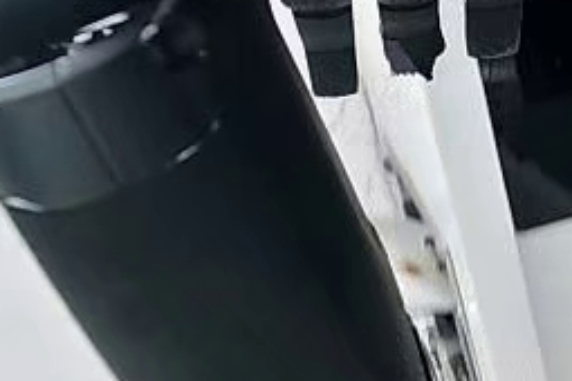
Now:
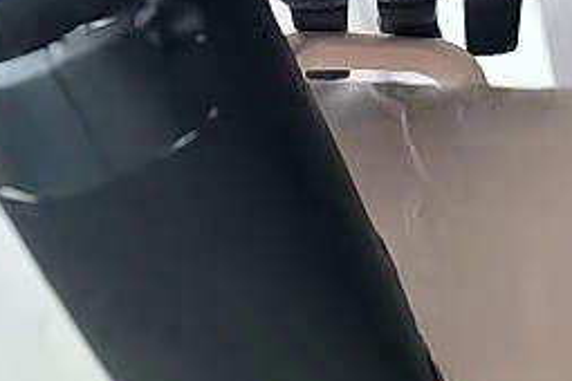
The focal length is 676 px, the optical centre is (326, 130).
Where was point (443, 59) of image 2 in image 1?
moved
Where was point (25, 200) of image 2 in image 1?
on the gripper
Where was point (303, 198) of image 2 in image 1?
on the gripper
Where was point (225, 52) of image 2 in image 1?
on the gripper
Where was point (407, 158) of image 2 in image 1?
out of view
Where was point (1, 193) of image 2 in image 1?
on the gripper
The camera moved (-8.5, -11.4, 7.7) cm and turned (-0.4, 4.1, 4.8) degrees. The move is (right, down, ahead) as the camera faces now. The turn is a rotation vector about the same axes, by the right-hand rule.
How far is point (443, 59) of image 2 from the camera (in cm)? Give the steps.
In image 1: it moved, so can't triangulate
Estimated depth ≈ 14.2 cm
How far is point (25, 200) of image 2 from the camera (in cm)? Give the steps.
In image 1: it moves with the camera, so can't triangulate
Estimated depth ≈ 7.2 cm
